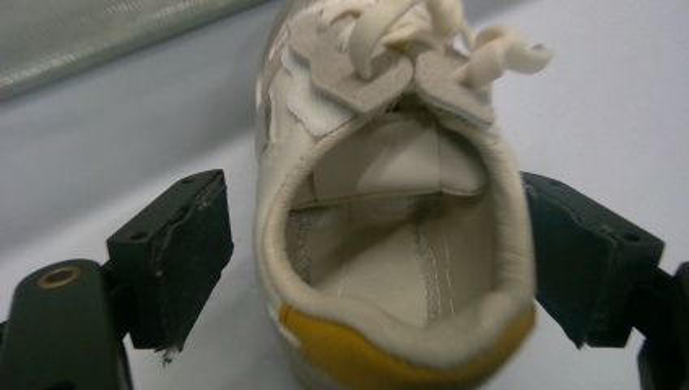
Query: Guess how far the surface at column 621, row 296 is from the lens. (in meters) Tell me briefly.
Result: The depth is 0.068 metres.
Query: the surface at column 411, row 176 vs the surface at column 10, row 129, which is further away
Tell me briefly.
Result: The more distant is the surface at column 10, row 129.
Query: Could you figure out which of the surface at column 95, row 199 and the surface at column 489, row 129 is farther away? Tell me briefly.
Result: The surface at column 95, row 199, it's more distant.
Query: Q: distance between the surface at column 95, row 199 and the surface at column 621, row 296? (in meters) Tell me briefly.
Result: 0.160 metres
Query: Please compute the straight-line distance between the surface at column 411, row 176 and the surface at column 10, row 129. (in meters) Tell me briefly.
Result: Straight line: 0.156 metres.
